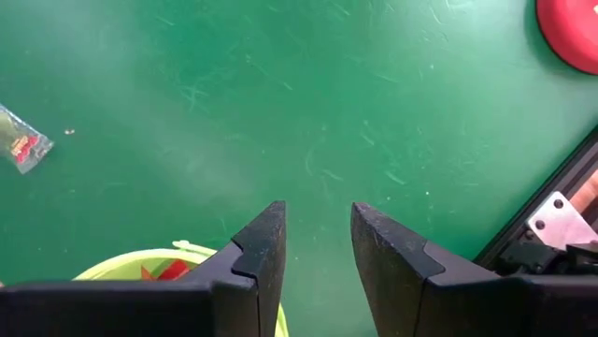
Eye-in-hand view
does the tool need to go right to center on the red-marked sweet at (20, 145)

No.

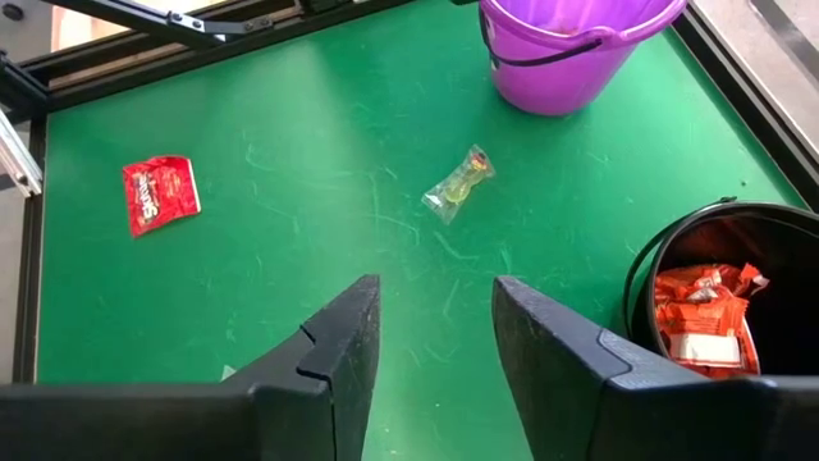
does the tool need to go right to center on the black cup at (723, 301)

Yes.

